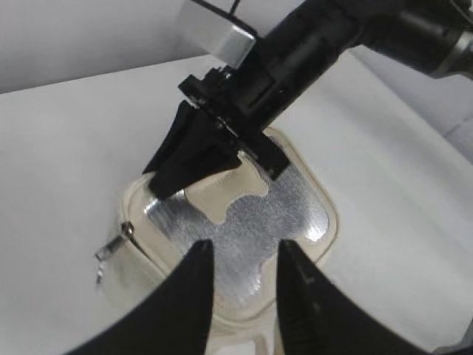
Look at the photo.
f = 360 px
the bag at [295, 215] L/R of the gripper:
right
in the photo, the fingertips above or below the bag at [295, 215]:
below
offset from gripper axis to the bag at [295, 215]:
2.0 inches to the right and 3.4 inches down
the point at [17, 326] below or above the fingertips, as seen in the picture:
below
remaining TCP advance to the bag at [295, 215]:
7.7 inches
